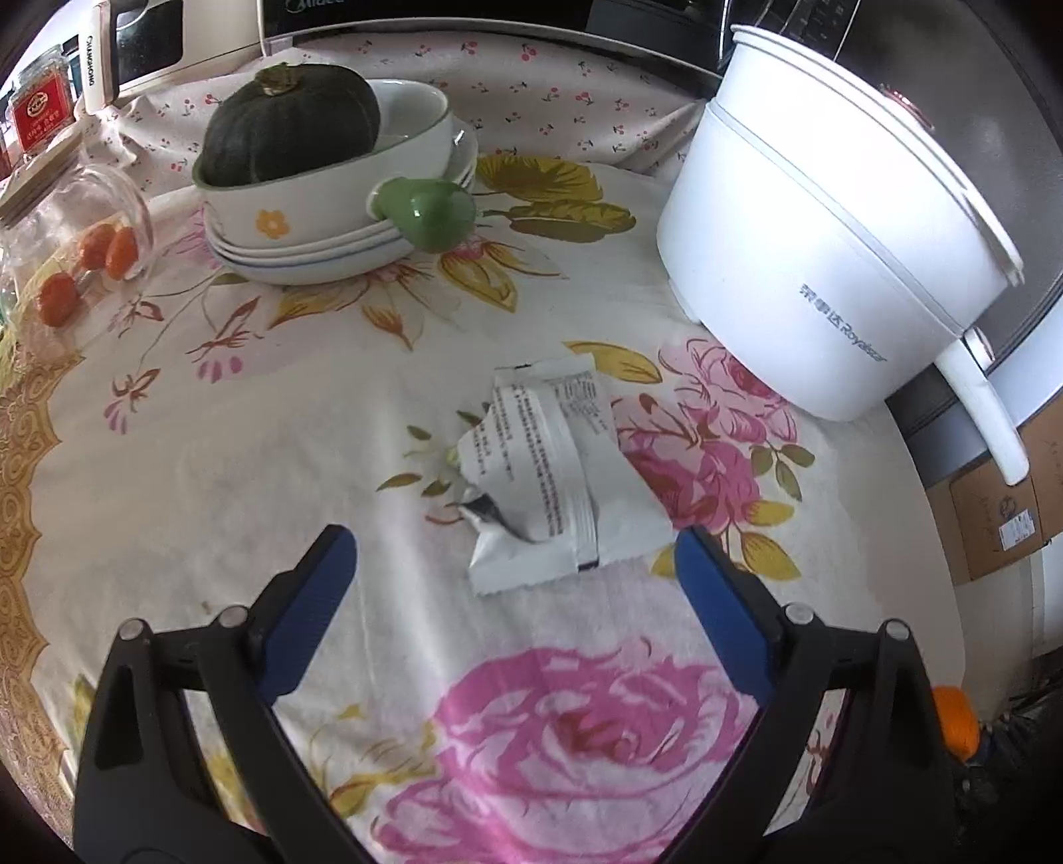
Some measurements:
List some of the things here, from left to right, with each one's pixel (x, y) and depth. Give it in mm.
dark green pumpkin: [288, 121], 131 mm
white plate: [342, 266], 179 mm
white bowl with handle: [416, 135], 150 mm
white plate: [461, 167], 189 mm
white snack packet: [553, 494], 143 mm

